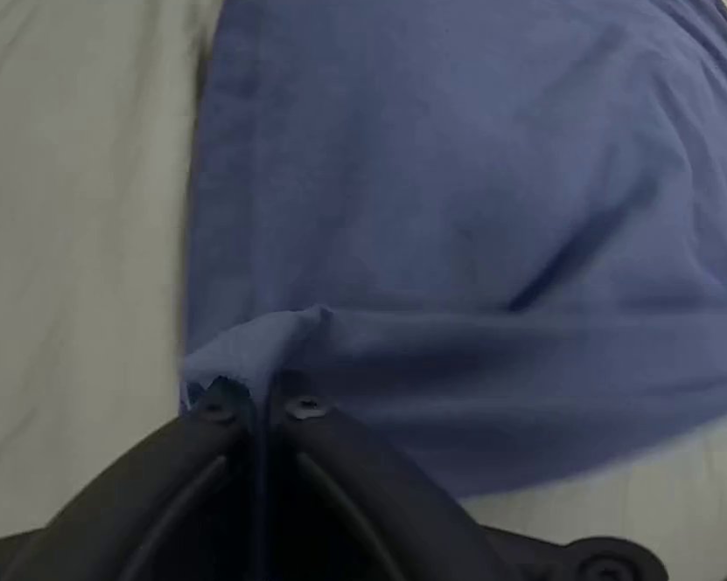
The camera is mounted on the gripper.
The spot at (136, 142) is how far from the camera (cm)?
Approximately 15.5 cm
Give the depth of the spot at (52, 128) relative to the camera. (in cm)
Approximately 14.4 cm
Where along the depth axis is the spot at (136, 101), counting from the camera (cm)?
Approximately 16.0 cm
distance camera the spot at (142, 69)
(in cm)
Approximately 16.6 cm
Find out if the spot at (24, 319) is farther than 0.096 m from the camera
Yes
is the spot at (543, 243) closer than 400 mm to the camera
Yes
